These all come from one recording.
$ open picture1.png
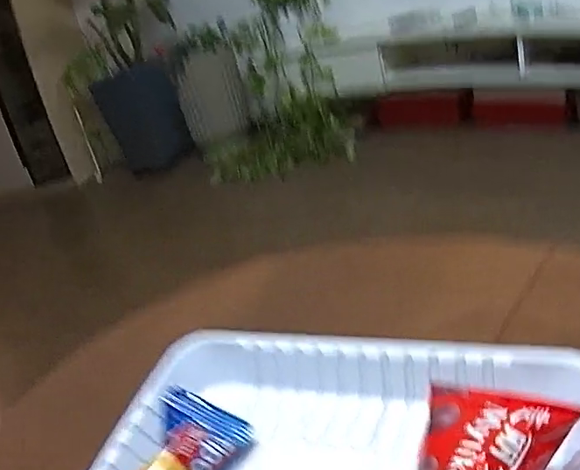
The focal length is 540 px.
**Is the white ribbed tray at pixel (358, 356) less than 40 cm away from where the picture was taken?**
yes

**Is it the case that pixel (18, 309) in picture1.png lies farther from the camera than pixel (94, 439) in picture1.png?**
yes

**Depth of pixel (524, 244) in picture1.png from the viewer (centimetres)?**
36.8 cm

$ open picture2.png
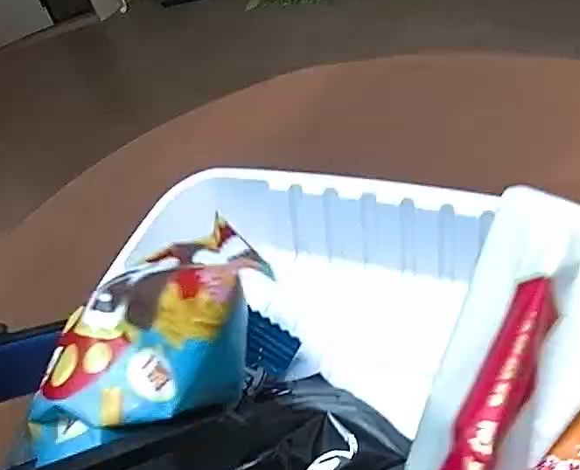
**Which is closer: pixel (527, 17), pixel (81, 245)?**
pixel (81, 245)

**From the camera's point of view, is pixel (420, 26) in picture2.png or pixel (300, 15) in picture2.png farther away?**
pixel (300, 15) in picture2.png

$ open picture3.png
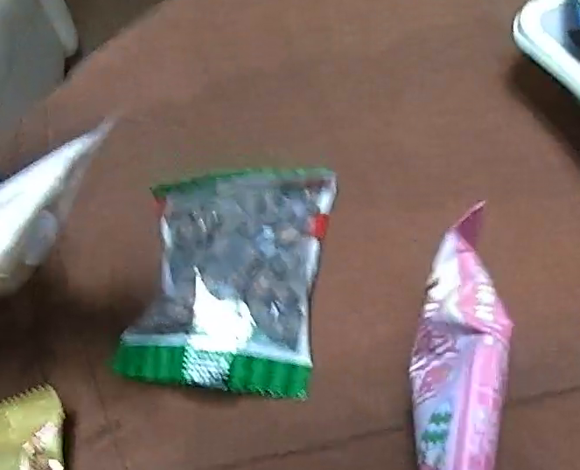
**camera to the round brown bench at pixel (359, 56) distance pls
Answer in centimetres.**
21.8 cm

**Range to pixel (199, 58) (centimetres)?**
25.3 cm

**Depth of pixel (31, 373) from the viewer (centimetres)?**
16.4 cm

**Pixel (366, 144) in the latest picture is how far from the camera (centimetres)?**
18.3 cm

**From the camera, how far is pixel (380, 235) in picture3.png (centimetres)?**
15.7 cm

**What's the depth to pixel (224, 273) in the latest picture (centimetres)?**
15.6 cm

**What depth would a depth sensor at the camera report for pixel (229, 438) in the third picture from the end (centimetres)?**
26.9 cm

